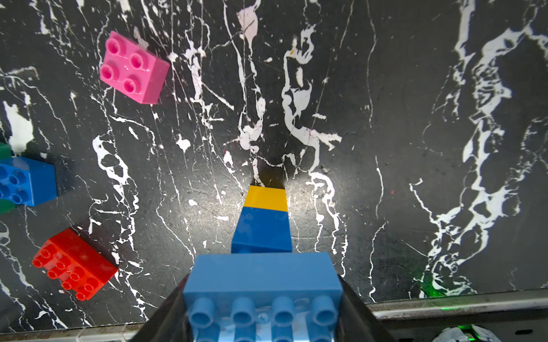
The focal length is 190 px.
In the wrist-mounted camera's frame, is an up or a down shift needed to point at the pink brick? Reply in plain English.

Up from the camera's view.

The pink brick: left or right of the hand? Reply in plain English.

Going by the photo, left.

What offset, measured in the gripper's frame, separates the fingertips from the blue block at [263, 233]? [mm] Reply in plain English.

3 millimetres to the left, 7 millimetres up and 25 millimetres forward, relative to the hand.

